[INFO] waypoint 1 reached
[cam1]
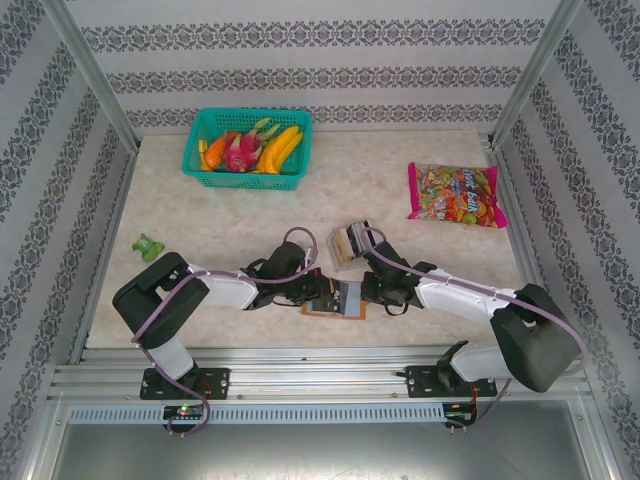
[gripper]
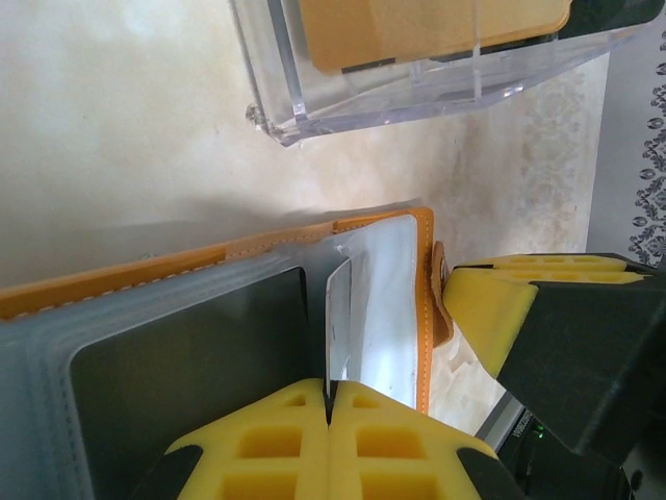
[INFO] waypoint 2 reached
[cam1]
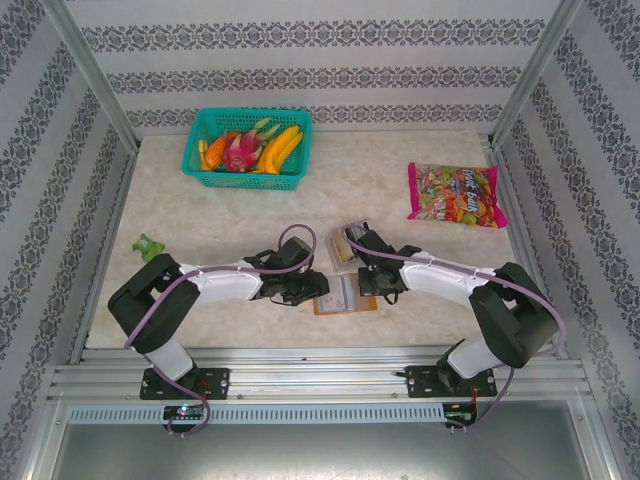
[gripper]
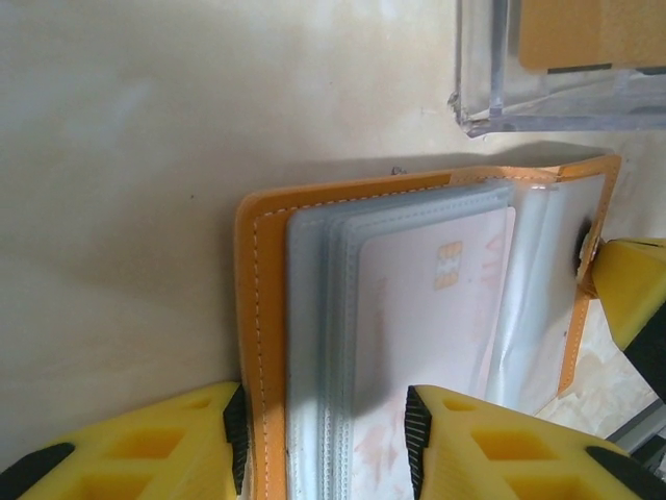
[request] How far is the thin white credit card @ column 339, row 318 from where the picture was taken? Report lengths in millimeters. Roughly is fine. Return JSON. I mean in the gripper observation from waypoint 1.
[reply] {"answer_mm": 114}
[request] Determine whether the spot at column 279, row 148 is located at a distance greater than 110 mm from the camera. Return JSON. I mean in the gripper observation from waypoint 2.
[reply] {"answer": false}
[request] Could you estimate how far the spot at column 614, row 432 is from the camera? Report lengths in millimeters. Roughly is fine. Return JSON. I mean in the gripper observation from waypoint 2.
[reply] {"answer_mm": 295}
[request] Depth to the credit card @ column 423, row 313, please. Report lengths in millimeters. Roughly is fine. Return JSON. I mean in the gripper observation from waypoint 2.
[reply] {"answer_mm": 100}
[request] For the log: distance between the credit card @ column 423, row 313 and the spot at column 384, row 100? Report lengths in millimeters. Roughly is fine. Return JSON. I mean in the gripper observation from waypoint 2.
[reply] {"answer_mm": 50}
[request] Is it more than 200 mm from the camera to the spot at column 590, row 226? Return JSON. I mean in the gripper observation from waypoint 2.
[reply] {"answer": false}
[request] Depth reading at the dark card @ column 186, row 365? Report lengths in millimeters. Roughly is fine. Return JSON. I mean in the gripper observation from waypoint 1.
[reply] {"answer_mm": 74}
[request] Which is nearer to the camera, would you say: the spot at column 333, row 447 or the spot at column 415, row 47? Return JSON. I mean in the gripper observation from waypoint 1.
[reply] {"answer": "spot at column 333, row 447"}
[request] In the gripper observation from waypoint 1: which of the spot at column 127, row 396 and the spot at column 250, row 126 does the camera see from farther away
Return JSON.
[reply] {"answer": "spot at column 250, row 126"}
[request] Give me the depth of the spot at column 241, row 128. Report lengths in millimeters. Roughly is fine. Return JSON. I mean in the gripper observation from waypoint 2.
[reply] {"answer_mm": 75}
